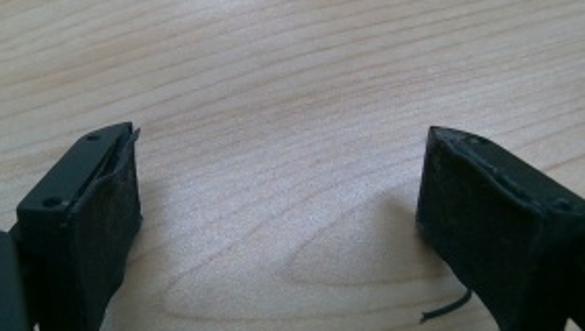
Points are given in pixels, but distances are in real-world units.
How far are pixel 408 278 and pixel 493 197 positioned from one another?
0.035 meters

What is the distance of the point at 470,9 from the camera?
0.142 metres

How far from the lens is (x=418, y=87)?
0.126 m

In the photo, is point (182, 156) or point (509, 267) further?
point (182, 156)

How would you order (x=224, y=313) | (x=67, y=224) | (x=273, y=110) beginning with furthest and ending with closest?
1. (x=273, y=110)
2. (x=224, y=313)
3. (x=67, y=224)

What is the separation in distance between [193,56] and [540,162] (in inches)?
3.69

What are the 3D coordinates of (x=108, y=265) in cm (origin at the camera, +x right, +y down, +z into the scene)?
(-3.0, 1.7, 7.1)

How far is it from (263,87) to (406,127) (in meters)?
0.039

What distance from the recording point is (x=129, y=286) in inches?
3.69

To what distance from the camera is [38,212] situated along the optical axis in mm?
57

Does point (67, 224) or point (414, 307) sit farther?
point (414, 307)

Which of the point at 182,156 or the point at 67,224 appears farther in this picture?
the point at 182,156

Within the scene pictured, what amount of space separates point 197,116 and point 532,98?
0.090 metres

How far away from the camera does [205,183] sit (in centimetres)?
10.6

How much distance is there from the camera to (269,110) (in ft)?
0.385

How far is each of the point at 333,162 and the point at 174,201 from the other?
4.0cm

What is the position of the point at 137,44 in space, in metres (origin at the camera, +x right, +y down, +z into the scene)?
(-0.044, -0.035, 0.122)

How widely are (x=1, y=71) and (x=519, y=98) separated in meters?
0.142

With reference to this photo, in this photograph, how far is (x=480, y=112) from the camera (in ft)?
0.409

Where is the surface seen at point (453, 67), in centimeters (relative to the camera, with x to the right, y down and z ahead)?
(4.5, -2.8, 13.1)

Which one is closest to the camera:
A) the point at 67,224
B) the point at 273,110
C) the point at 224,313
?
the point at 67,224

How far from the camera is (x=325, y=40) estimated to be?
0.427 ft

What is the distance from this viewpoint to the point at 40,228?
58 millimetres
